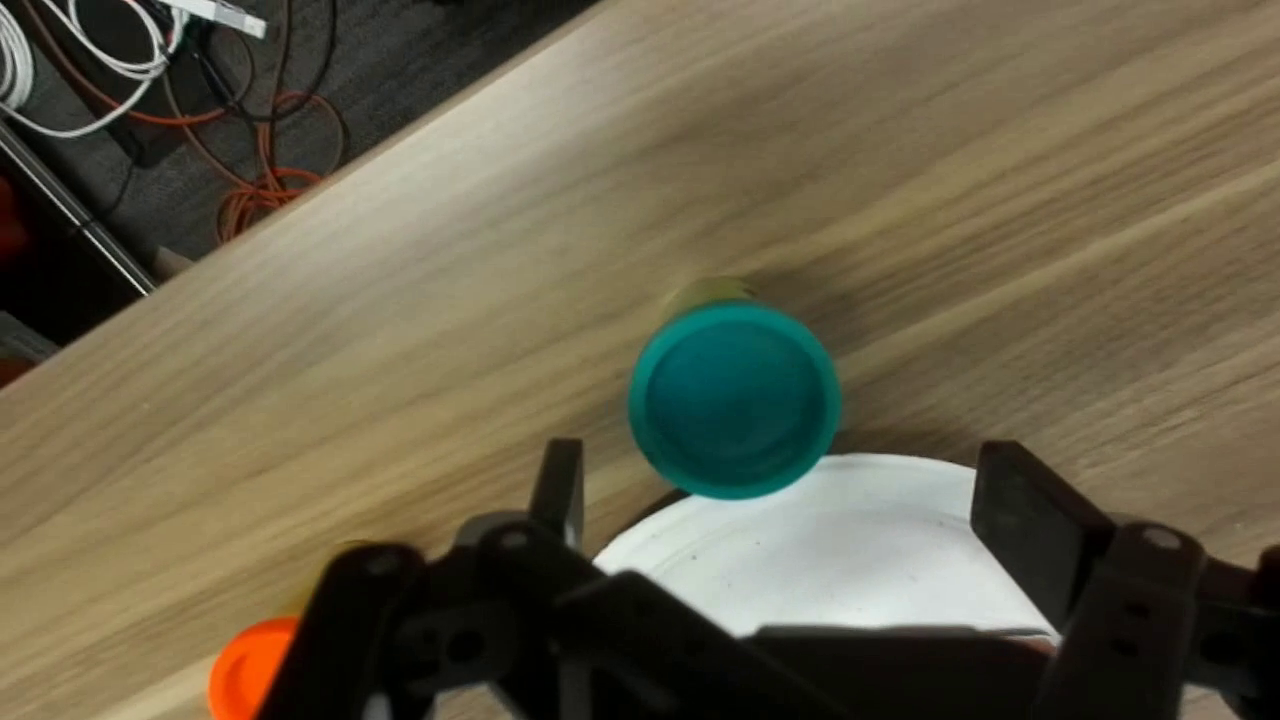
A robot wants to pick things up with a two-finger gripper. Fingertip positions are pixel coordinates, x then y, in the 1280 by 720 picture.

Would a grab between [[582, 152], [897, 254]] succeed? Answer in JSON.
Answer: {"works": false, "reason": "slips"}

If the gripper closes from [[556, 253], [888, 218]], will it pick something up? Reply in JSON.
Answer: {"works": false, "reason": "slips"}

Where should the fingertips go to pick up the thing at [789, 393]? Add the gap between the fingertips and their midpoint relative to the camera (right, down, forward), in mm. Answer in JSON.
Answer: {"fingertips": [[596, 387], [858, 340]], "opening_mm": 73, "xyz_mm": [22, 0, 201]}

